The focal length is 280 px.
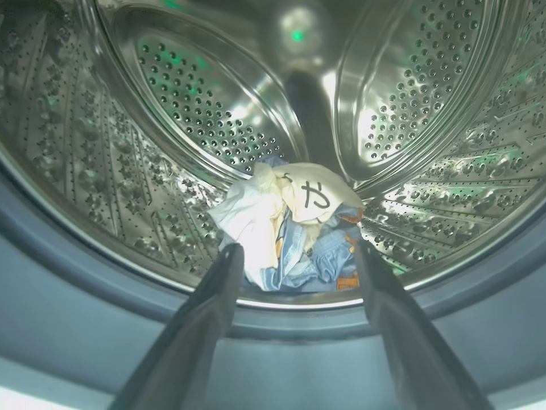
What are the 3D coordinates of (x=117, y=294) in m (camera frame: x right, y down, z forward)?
(-0.100, 0.057, 0.190)

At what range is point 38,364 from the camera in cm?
13.7

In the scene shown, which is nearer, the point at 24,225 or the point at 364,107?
the point at 24,225

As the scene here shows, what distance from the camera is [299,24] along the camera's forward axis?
305mm

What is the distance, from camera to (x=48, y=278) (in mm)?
167

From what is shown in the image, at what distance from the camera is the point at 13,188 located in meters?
0.18

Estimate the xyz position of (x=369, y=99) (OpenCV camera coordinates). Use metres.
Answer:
(0.125, -0.136, 0.345)

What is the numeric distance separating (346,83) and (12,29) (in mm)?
316

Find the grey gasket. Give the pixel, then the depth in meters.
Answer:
(28, 285), 0.156 meters

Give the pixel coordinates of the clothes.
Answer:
(284, 228)

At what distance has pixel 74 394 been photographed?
137mm

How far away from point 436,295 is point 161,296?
179 millimetres

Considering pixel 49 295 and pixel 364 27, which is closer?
pixel 49 295

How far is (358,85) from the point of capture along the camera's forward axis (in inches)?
13.37

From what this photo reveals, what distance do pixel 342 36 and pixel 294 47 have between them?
0.06m

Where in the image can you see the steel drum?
[199,102]

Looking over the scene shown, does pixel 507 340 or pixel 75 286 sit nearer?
pixel 507 340

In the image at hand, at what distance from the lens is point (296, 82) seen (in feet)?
1.14

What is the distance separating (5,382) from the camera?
0.12m

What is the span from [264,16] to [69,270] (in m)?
0.30
